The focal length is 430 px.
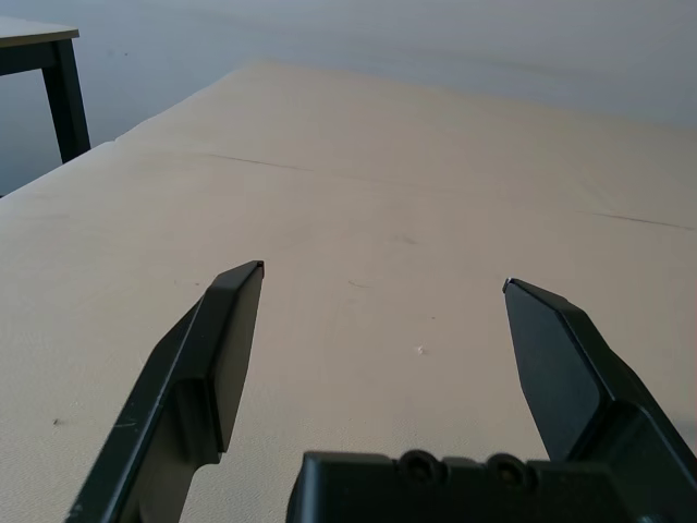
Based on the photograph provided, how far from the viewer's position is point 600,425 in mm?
81

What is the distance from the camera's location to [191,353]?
0.269ft
